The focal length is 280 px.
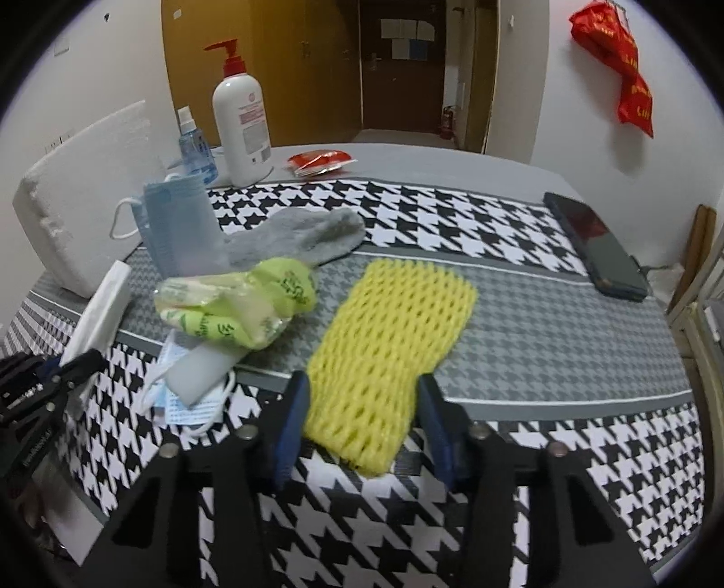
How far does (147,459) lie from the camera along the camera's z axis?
101 millimetres

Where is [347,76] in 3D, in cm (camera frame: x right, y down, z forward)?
(-16.3, -245.6, 218.2)

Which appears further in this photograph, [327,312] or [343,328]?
[327,312]

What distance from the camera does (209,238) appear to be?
13.6cm

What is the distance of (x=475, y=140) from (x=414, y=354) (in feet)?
9.16

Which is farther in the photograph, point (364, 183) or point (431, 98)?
point (431, 98)

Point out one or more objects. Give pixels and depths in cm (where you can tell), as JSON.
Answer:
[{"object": "red snack packet", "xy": [319, 161], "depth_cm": 28.5}, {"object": "blue face mask", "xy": [180, 402], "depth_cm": 11.5}, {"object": "green-printed plastic packet", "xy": [235, 308], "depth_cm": 11.5}, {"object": "dark phone", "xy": [597, 244], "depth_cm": 19.7}, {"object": "yellow foam net sleeve", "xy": [388, 357]}, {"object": "small blue spray bottle", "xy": [195, 149], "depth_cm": 29.9}]

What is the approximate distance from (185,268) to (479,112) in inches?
109.27

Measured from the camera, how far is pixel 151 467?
0.174 ft

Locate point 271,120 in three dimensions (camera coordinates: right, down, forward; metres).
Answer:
(-0.491, -1.010, 1.183)

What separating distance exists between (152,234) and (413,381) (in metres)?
0.16

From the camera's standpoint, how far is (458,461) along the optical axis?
0.07 metres

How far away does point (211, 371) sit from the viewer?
0.12 meters

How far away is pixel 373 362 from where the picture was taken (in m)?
0.13

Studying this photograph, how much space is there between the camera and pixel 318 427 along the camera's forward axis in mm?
113

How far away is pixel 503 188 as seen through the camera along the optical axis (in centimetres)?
28.5

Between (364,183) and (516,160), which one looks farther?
(516,160)

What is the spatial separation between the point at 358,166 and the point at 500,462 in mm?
345
